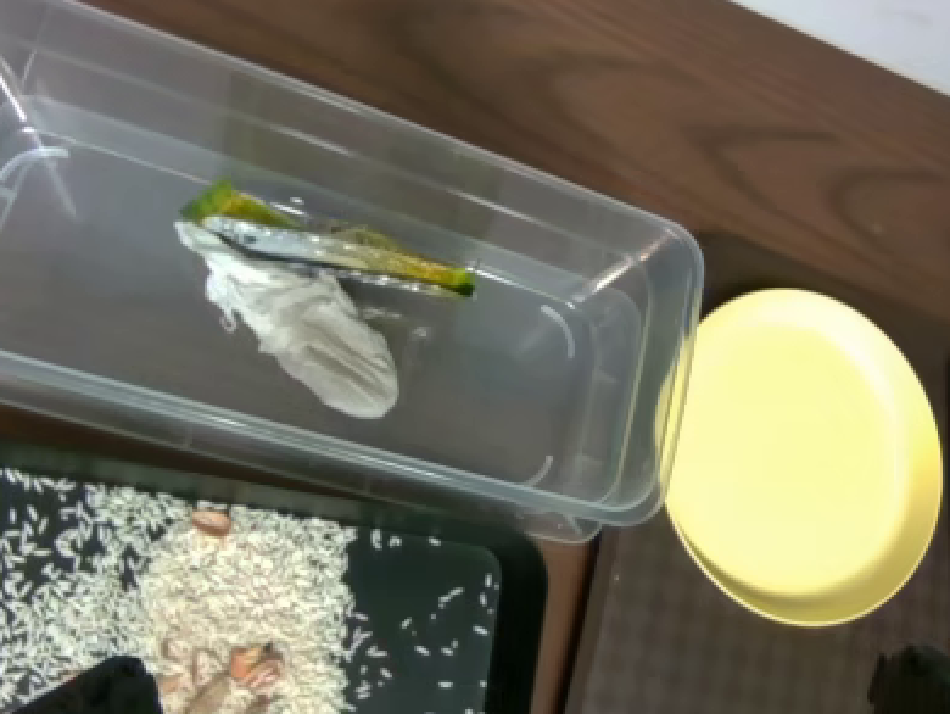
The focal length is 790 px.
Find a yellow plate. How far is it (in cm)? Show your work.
Pixel: (805, 491)
Edge pixels: (781, 619), (840, 305)
Size in the image = √((840 - 781)² + (619 - 305)²) = 319 px
True size ≈ 18.4 cm
Depth = focal length × true size / size in the image = 790 × 18.4 / 319 = 45.6 cm
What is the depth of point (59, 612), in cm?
33.2
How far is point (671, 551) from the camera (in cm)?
42.1
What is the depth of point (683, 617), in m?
0.42
